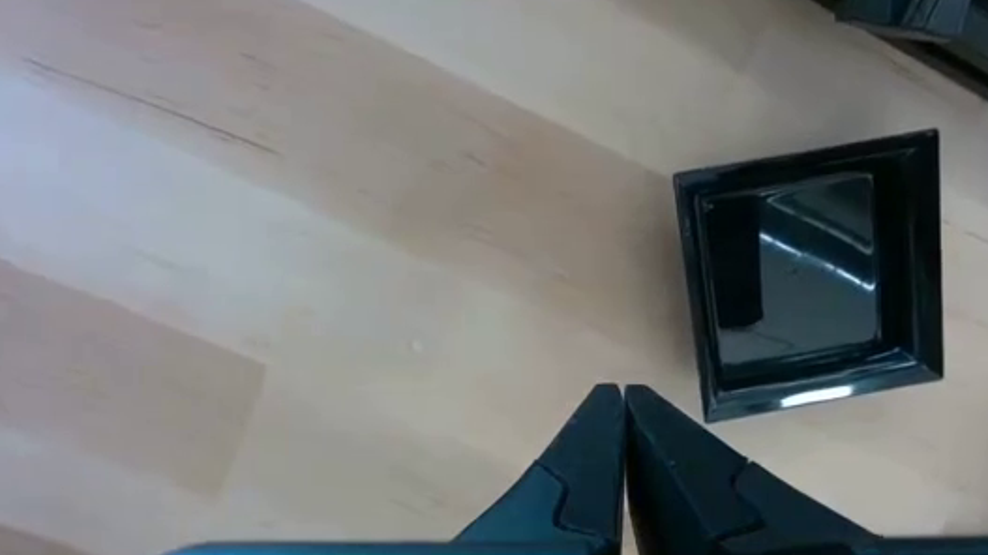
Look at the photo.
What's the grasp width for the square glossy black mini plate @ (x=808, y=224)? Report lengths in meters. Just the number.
0.062
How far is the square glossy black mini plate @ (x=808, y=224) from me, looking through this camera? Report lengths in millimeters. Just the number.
157
